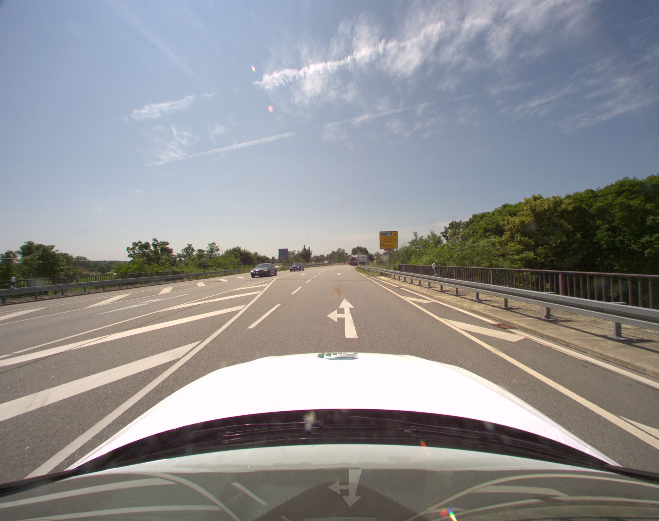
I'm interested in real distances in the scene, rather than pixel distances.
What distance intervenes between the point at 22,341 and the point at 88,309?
182 inches

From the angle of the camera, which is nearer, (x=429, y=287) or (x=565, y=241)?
(x=429, y=287)

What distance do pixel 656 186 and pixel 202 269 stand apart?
51391 mm

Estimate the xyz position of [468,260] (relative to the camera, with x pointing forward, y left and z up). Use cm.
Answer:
(1781, -969, -10)

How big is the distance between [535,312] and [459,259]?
44.0ft

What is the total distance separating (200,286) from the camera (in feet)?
59.0

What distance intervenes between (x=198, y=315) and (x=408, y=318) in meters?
5.81

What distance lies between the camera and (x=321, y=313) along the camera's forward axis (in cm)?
706

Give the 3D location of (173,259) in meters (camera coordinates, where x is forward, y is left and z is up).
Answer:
(41.51, 27.13, -0.02)

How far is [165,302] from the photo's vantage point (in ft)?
32.5

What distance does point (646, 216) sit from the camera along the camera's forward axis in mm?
21566

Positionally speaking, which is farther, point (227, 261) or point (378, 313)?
point (227, 261)

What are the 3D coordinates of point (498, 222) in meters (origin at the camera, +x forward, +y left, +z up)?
(33.49, -22.40, 4.89)

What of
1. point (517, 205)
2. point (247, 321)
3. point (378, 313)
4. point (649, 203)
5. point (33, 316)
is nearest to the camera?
point (247, 321)

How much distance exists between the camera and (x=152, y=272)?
28193mm

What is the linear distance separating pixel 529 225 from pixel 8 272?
211 feet

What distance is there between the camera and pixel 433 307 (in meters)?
7.69

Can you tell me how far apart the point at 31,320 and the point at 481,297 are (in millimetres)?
14547

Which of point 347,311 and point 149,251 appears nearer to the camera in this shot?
point 347,311

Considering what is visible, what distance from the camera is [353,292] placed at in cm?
1158

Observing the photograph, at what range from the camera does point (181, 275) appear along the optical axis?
2639 cm

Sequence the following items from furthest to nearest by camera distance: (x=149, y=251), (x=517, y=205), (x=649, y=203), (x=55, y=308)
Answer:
(x=517, y=205)
(x=149, y=251)
(x=649, y=203)
(x=55, y=308)

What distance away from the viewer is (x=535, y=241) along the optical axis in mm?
27474
